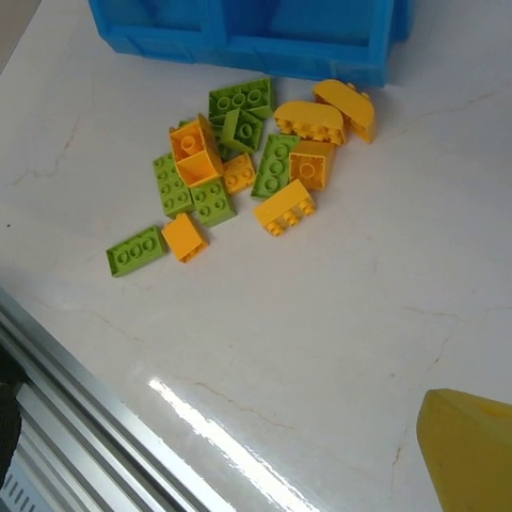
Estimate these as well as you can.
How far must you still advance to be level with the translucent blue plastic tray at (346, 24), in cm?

38.3 centimeters

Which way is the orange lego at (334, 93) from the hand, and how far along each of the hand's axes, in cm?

10.1 centimeters to the right, 3.7 centimeters up, 31.1 centimeters forward

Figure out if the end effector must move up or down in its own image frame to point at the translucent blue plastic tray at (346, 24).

Up

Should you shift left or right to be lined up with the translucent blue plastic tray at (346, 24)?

Right

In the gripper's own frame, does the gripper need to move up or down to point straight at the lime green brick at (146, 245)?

Down

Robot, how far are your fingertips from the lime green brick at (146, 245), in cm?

34.6 centimeters

